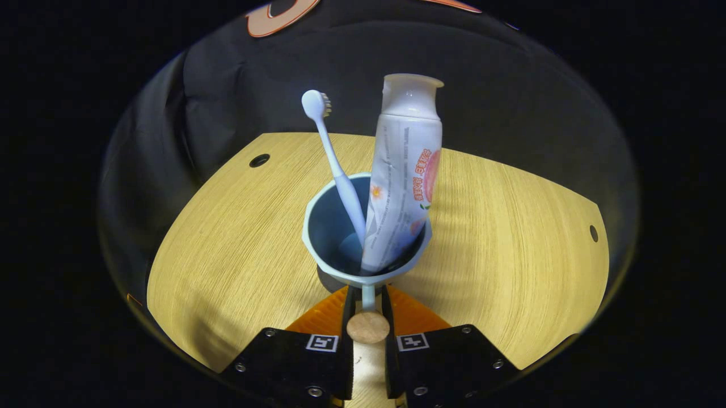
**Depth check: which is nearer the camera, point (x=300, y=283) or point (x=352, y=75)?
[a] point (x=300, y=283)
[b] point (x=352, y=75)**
a

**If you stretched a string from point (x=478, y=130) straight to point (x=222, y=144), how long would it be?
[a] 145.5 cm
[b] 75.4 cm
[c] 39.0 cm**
b

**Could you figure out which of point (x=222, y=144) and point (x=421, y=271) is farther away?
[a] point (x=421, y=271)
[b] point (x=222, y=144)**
b

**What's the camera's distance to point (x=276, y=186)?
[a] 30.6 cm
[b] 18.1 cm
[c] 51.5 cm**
a

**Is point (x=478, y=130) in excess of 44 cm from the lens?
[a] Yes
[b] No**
b

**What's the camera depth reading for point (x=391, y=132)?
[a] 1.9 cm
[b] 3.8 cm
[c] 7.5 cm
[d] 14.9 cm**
c

